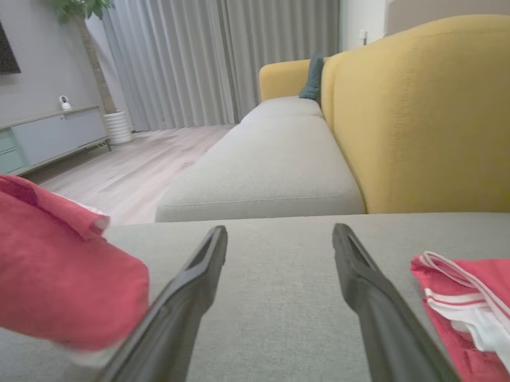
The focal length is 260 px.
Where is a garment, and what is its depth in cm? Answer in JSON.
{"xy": [33, 272], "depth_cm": 16.5}
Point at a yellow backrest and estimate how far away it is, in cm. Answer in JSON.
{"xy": [446, 90], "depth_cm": 45.2}
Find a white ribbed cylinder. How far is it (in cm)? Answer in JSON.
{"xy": [116, 120], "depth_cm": 310.2}
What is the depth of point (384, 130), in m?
0.540
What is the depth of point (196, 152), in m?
2.491
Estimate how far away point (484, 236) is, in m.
0.380
